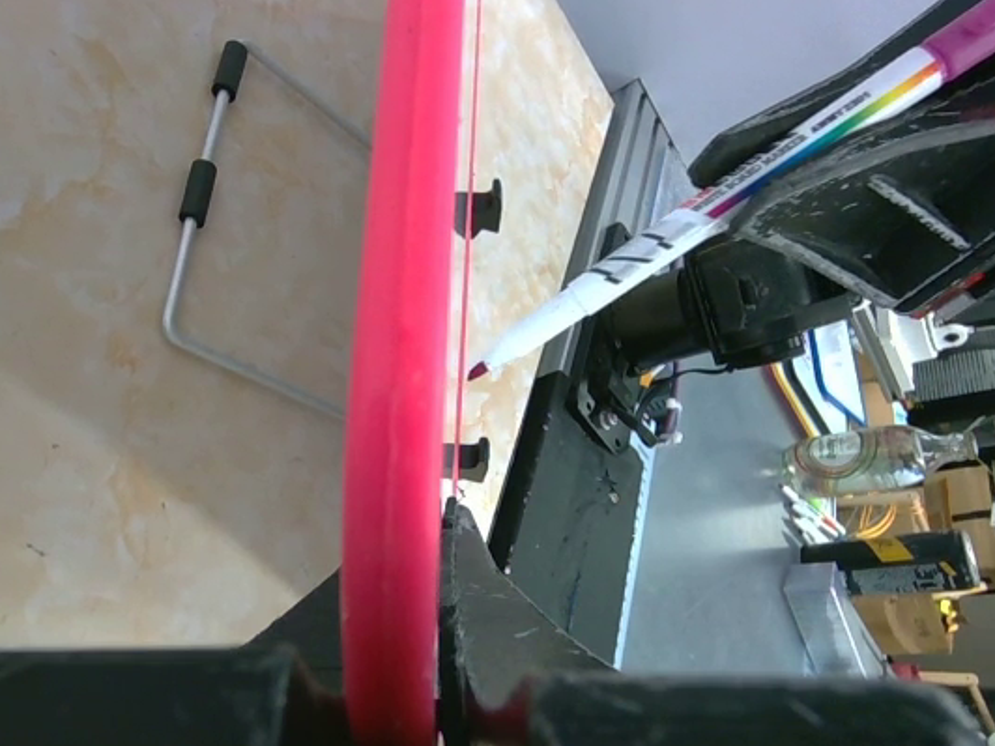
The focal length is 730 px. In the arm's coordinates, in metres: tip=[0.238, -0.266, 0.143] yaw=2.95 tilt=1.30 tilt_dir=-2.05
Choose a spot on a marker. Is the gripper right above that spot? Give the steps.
Marker: pixel (960, 45)
Spot straight below the gripper: (125, 578)
Offset right in the image ≈ 0.070 m
Offset up in the image ≈ 0.103 m
Image right, in the arm's axes = (cos(yaw), sin(yaw)) = (cos(2.95), sin(2.95)) = (-0.982, 0.190)
Image up, in the arm's axes = (-sin(yaw), cos(yaw)) = (-0.190, -0.982)
Move = offset right * image right + offset up * image up = 0.070 * (-0.982, 0.190) + 0.103 * (-0.190, -0.982) = (-0.088, -0.088) m
Goal = tip + move = (0.238, -0.266) + (-0.088, -0.088) = (0.150, -0.354) m
Length of the move = sqrt((-0.088)^2 + (-0.088)^2) = 0.124 m
Lined up (within 0.02 m)? 0.124 >= 0.02, so no
